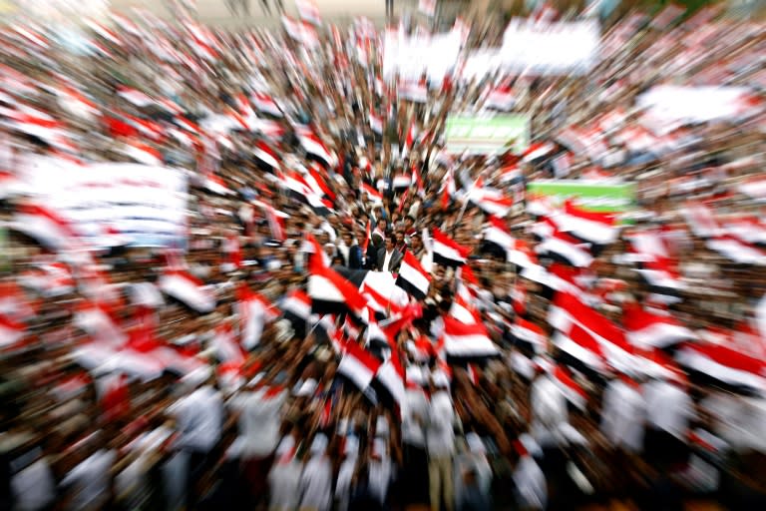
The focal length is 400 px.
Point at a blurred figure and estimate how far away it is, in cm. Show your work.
Position in the image: (258, 434)
Edge pixels: (253, 504), (262, 386)
Apparent size = sqrt((262 - 253)^2 + (504 - 386)^2) = 118 px
Real size: about 130.7 cm
Depth = focal length * real size / apparent size = 400 * 130.7 / 118 = 443.1 cm
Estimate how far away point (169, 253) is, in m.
5.20
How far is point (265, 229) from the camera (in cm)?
629.0
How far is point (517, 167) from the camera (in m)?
6.38
